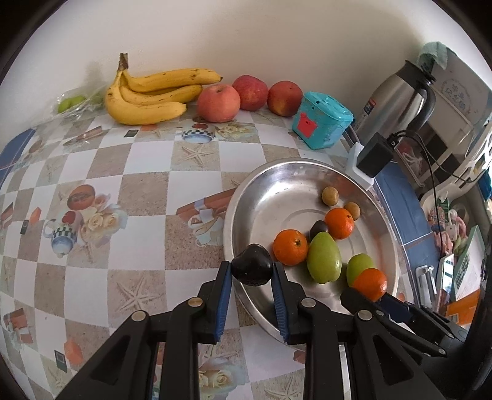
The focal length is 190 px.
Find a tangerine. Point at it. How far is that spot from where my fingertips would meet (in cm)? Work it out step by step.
Where the fingertips would meet: pixel (248, 265), depth: about 13.1 cm
Tangerine: pixel (291, 247), depth: about 17.8 cm
Forward = object depth - fingertip depth = 17.8 - 13.1 = 4.7 cm
Right of the fingertips: about 4.1 cm
Down from the fingertips: about -0.5 cm
Distance = sqrt(forward^2 + right^2 + down^2) = sqrt(4.7^2 + 4.1^2 + (-0.5)^2) = 6.3 cm
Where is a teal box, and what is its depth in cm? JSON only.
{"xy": [322, 120], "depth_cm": 25.9}
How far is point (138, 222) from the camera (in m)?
0.184
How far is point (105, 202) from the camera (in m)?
0.183
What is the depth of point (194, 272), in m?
0.175
